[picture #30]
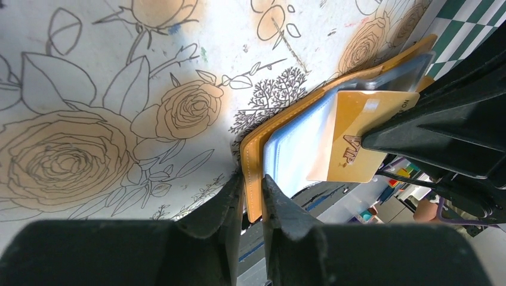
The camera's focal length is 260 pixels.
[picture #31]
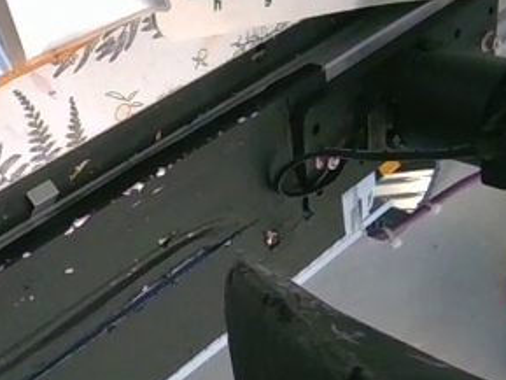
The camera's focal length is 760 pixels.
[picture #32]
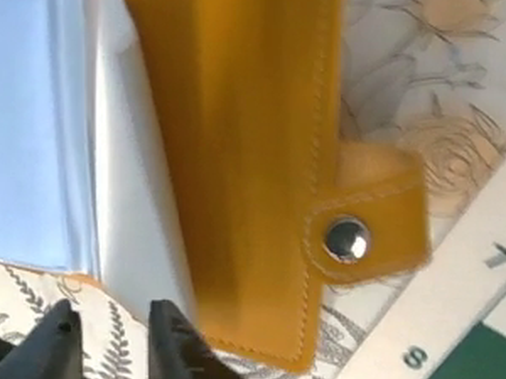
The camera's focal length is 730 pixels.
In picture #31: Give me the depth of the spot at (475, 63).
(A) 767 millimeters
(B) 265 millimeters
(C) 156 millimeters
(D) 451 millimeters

D

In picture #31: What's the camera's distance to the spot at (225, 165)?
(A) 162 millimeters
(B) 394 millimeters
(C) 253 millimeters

B

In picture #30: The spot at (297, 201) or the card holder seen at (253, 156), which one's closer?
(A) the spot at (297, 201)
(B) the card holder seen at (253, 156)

B

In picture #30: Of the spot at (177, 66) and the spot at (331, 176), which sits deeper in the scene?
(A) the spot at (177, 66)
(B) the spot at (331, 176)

B

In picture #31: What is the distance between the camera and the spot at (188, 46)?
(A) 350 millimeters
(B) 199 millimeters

A

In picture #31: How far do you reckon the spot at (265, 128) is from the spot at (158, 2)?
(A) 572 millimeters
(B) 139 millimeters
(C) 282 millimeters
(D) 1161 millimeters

B

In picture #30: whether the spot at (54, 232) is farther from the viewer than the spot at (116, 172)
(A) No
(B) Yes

A

